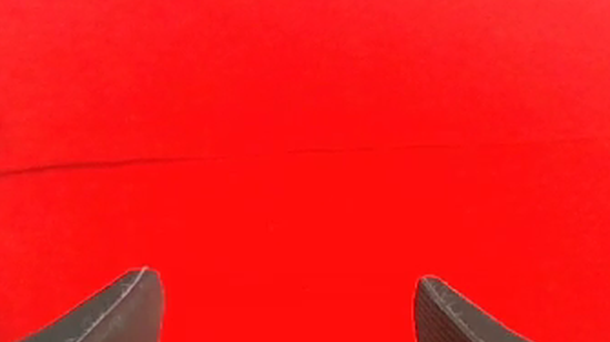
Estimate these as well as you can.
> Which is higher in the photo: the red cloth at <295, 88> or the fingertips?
The red cloth at <295, 88> is higher in the photo.
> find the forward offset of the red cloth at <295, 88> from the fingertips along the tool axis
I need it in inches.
5 inches more.
